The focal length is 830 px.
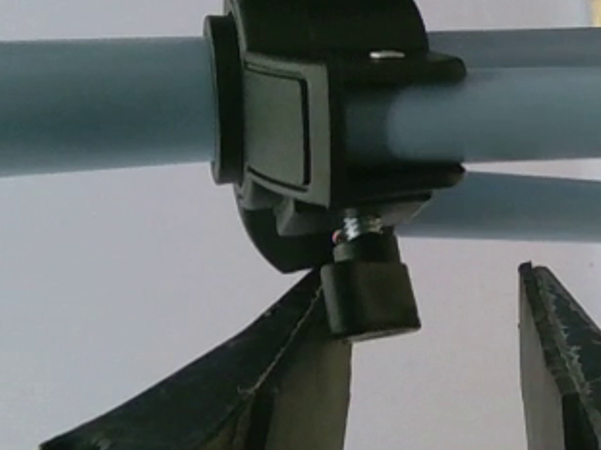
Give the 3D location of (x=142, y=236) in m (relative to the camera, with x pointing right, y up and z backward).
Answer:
(-0.101, -0.006, -0.591)

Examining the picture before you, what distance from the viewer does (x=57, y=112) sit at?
119 millimetres

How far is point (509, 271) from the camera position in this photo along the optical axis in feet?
2.07

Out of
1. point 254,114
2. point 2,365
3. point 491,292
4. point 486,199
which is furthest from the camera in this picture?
point 491,292

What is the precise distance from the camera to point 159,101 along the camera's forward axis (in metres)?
0.12

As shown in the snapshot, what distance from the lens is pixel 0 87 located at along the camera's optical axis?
0.12 m

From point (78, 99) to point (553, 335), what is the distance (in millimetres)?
70

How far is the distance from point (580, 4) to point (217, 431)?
621 mm

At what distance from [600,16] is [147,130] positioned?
0.55 meters

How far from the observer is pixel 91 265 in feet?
1.92

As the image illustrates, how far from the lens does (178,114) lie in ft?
0.40

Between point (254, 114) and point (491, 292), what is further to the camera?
point (491, 292)

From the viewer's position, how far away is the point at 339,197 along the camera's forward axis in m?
0.11

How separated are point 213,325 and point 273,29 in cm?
49.5

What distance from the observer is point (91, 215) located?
58.5 cm

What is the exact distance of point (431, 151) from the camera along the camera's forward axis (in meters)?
0.11

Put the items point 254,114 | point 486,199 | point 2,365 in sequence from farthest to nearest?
point 2,365, point 486,199, point 254,114

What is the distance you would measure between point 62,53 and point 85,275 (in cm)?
48.0

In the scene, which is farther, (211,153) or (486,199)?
(486,199)

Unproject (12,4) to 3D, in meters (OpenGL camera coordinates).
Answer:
(-0.180, 0.142, -0.569)

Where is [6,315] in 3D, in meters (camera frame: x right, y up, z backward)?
(-0.179, -0.055, -0.580)

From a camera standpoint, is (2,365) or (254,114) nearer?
(254,114)

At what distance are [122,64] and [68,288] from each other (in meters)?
0.48
